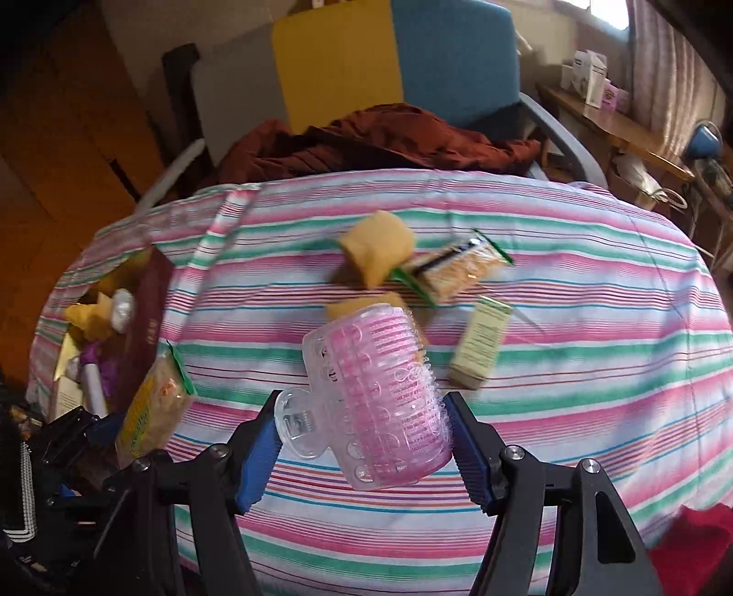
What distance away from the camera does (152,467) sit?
0.194 feet

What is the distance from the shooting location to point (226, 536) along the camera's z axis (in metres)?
0.043

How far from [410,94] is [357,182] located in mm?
569

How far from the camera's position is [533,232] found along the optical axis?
0.292 meters

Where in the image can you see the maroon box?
[147,317]

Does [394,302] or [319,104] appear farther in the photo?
[319,104]

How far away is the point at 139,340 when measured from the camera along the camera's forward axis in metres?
0.252

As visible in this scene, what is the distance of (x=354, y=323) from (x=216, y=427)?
21.2 centimetres

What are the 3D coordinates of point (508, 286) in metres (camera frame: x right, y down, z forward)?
(0.146, -0.035, 0.261)

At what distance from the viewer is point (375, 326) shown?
98 millimetres

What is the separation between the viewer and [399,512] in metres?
0.176

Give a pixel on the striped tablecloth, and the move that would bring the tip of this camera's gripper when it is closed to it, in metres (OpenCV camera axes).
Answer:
(573, 367), offset (0.194, 0.007, 0.079)

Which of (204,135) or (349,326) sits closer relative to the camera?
(349,326)

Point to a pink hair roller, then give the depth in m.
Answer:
[380,399], 0.092 m

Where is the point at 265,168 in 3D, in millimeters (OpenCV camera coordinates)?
(-204, -312, 493)

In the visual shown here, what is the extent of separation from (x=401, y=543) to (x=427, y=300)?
0.212 metres

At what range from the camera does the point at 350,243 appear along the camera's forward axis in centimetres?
27.2

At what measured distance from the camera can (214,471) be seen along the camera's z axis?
0.211 ft

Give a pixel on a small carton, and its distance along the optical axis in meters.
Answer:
[481, 349], 0.204 meters

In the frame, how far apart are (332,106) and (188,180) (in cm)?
64.7

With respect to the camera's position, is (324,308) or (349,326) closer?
(349,326)
